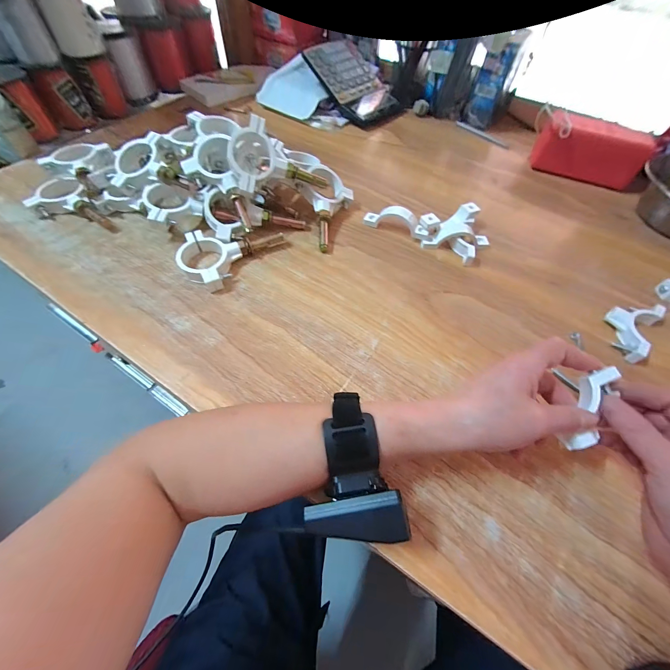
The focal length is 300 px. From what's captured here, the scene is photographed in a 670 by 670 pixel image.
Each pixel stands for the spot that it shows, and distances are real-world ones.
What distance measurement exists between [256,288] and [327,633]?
2.792ft

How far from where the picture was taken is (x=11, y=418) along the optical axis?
1042 millimetres

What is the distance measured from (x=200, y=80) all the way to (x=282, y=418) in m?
0.749

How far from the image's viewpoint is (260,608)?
38.8 cm

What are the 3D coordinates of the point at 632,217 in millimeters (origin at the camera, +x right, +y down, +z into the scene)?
(468, -185, 477)

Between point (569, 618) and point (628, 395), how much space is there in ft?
0.527

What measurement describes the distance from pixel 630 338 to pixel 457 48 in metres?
0.560

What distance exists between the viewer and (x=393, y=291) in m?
0.359

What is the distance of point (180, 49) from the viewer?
2.014ft

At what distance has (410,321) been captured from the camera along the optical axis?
0.337 metres

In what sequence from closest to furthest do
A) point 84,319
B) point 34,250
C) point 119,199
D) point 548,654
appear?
1. point 548,654
2. point 84,319
3. point 34,250
4. point 119,199

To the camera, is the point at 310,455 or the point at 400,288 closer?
the point at 310,455

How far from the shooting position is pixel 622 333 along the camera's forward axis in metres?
0.334

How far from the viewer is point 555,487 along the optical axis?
253mm

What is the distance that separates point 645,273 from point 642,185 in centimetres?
17.5

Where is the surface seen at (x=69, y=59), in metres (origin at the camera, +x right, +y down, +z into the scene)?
(-0.431, -0.446, 0.492)

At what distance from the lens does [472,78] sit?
0.575m

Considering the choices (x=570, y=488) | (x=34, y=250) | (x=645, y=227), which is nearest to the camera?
(x=570, y=488)

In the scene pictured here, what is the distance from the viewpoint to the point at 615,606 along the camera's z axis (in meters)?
0.214

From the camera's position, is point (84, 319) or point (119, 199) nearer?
point (84, 319)

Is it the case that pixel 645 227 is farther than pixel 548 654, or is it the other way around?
pixel 645 227

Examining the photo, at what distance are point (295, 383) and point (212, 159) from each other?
0.334 m

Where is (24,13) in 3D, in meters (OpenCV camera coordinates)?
(-0.451, -0.466, 0.440)
